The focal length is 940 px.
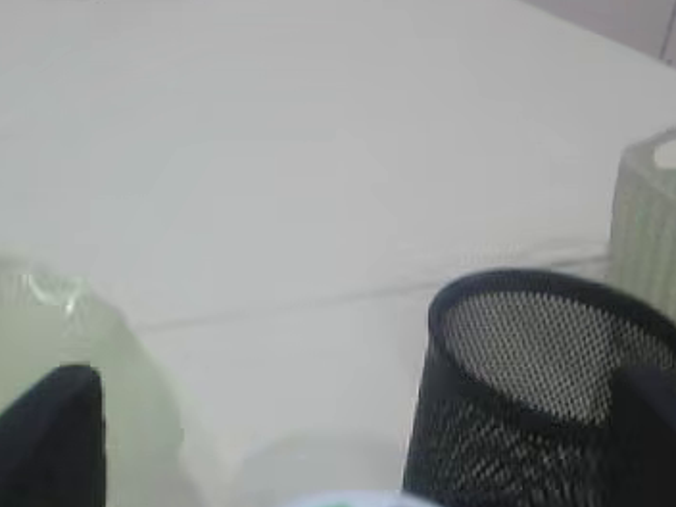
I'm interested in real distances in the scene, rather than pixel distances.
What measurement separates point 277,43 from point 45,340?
533mm

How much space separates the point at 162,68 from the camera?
739mm

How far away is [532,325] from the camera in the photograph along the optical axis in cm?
32.5

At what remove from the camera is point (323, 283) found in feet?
1.587

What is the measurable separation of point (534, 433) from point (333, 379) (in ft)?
0.537

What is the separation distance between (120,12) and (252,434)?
0.586 meters

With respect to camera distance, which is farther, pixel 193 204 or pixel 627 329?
pixel 193 204

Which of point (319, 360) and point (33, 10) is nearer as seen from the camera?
point (319, 360)

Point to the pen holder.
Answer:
(546, 406)

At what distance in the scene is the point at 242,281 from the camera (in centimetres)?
47.5

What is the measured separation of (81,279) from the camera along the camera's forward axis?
1.501 feet

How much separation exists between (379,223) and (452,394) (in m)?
0.280

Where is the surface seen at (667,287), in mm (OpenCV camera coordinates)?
(150, 15, 435)

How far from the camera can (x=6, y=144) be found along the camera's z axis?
0.577 m

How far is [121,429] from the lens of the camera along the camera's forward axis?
0.309 metres

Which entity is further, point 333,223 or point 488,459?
point 333,223

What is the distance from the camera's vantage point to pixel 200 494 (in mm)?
340

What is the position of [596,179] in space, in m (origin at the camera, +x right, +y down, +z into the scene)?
(0.179, -0.051, 0.654)
